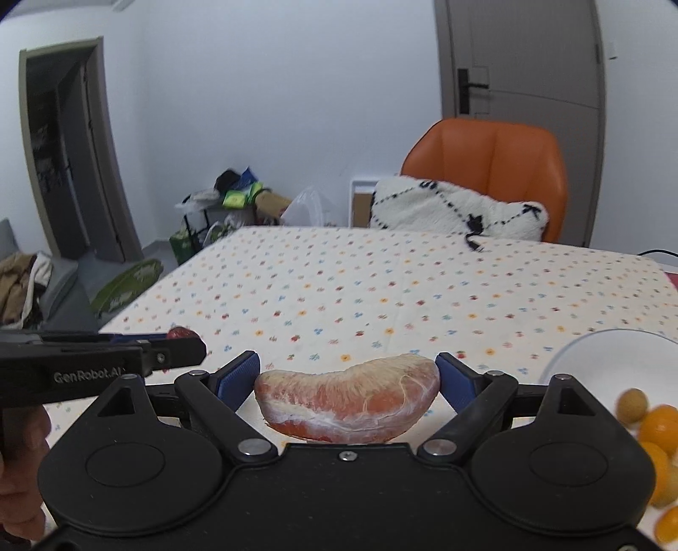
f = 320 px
Determine whether the cloth seen at 382,288 or the peeled grapefruit segment seen at 348,396 is closer to the camera. Answer: peeled grapefruit segment
Please tell me the depth of the surface at 598,190 as seen from the camera. Use centimeters. Just the number. Answer: 120.6
Looking at this photo, what's the depth of the surface at 141,214? Use centimeters. Just the number. Answer: 225.9
Estimate the camera's range to the surface at 601,277. Use centimeters. Just the number. Answer: 30.0
